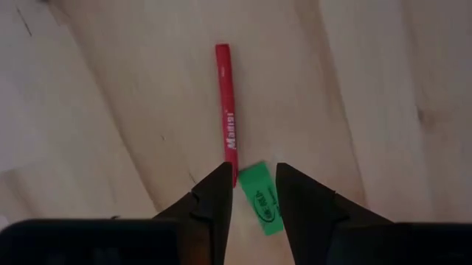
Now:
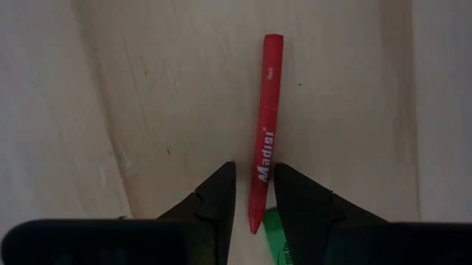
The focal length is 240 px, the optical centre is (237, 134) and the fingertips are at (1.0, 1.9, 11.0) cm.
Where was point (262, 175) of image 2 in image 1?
[230, 144]
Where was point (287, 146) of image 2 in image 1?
[246, 120]
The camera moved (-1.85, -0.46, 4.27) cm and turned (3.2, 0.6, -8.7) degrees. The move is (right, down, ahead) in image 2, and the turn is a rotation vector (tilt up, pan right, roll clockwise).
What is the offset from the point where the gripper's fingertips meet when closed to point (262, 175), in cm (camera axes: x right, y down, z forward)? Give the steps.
Same point in image 1: (230, 144)
Lens distortion: small
Without the rotation = (230, 144) rotated by (-3.2, -0.6, 8.7) degrees = (225, 156)
Shift in x = 225 - 262 = -37 px
Pixels from centre = 225 - 237 = -12 px
Depth = (focal length · move right - pixels from centre · move ahead) / shift = (240 · (-1.85) - (-12) · 4.27) / (-37) = (-444 - (-51.24)) / (-37) = -392.76 / (-37) = 10.6 cm
Right of the camera = (x - centre x) · depth / focal length = (262 - 237) · 10.6 / 240 = 1.1 cm
Down from the camera = (y - centre y) · depth / focal length = (175 - 134) · 10.6 / 240 = 1.8 cm
Offset = (right, down, depth) - fingertips = (1.1, 1.8, 10.6) - (1.0, 1.9, 11.0) = (0.1, -0.1, -0.4) cm
Would closing now pinch that exact spot? yes
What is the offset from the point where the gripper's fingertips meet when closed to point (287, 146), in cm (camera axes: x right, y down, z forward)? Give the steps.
Same point in image 1: (246, 120)
Lens distortion: small
Without the rotation = (246, 120) rotated by (-3.2, -0.6, 8.7) degrees = (244, 135)
Shift in x = 244 - 287 = -43 px
Pixels from centre = 244 - 237 = 7 px
Depth = (focal length · move right - pixels from centre · move ahead) / shift = (240 · (-1.85) - 7 · 4.27) / (-43) = (-444 - 29.89) / (-43) = -473.89 / (-43) = 11.0 cm
Right of the camera = (x - centre x) · depth / focal length = (287 - 237) · 11.0 / 240 = 2.3 cm
Down from the camera = (y - centre y) · depth / focal length = (146 - 134) · 11.0 / 240 = 0.6 cm
Offset = (right, down, depth) - fingertips = (2.3, 0.6, 11.0) - (1.0, 1.9, 11.0) = (1.3, -1.3, 0.0) cm
Would closing now pinch that exact spot? maybe
